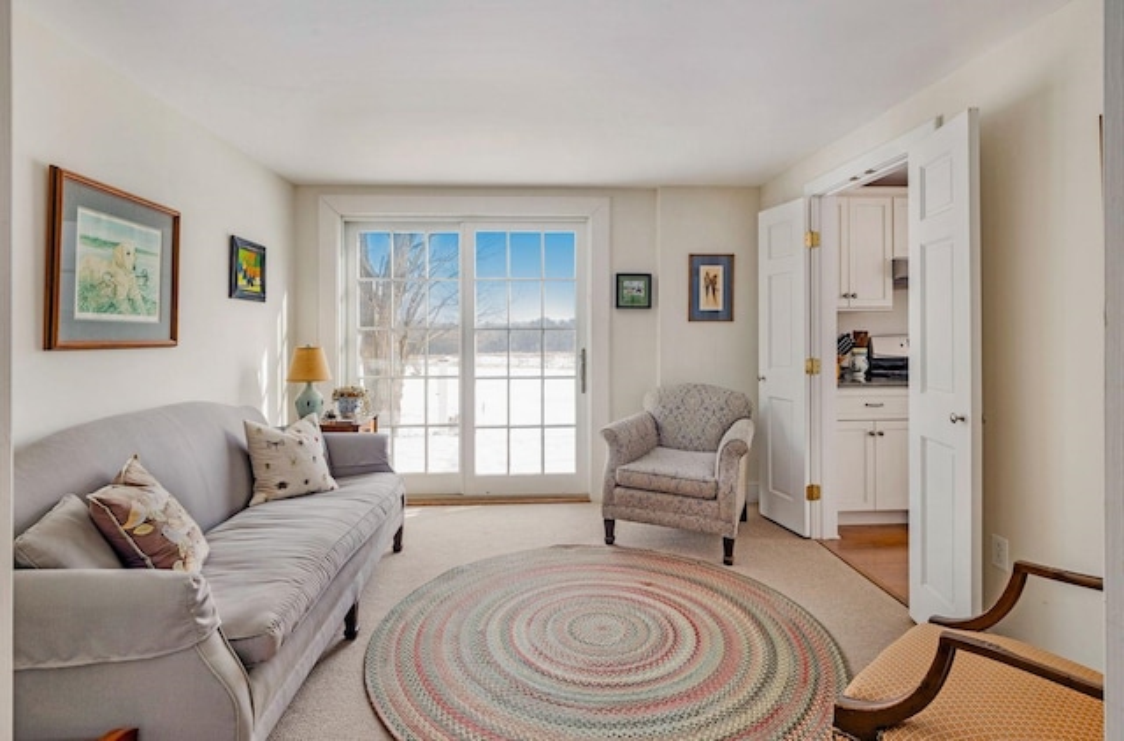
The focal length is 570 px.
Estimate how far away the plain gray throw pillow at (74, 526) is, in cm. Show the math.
Opposite edges: (14, 563), (121, 563)
Actual span ≈ 28.8 cm
Span in the image = 121 - 14 = 107 px
Depth = focal length * actual span / span in the image = 570 * 28.8 / 107 = 153.4 cm
